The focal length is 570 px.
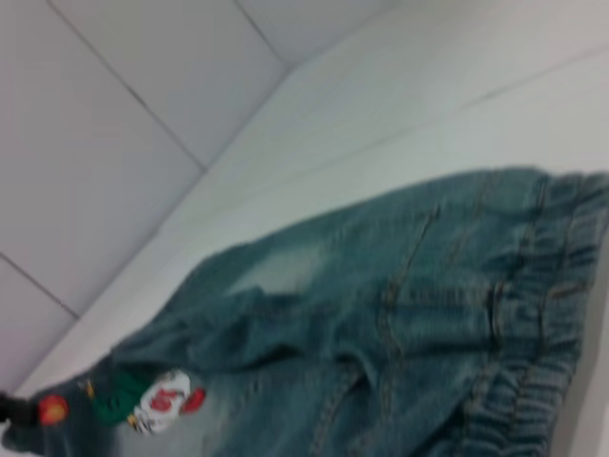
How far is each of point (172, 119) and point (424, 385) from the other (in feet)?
3.110

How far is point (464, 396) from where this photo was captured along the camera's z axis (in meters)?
0.293

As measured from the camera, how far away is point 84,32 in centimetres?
103.9

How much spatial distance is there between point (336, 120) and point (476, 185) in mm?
463

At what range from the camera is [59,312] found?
95.0 centimetres

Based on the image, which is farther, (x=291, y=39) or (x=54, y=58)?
(x=291, y=39)

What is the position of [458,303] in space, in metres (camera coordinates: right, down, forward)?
(0.084, 0.042, 0.327)

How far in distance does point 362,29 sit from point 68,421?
972mm

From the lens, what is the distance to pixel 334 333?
0.383m

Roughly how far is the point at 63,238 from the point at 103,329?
0.220 meters

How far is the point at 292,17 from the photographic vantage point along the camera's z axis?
1.266 metres

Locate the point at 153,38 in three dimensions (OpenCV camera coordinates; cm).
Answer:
(-30.7, -37.5, 113.9)

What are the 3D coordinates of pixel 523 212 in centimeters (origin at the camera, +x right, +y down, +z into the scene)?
(13.3, -1.1, 36.1)

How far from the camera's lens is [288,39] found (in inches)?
51.73

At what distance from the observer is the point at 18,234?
3.016 feet

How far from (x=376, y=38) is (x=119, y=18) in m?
0.482

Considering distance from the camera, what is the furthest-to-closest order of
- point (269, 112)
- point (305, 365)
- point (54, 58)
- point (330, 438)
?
point (269, 112), point (54, 58), point (305, 365), point (330, 438)

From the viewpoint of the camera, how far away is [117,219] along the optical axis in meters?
1.039

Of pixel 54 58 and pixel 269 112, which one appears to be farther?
pixel 269 112

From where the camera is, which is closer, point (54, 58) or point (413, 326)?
point (413, 326)

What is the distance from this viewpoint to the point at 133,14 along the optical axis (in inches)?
43.86

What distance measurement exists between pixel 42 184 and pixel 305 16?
0.649 meters

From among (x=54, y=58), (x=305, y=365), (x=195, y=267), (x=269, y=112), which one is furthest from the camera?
(x=269, y=112)
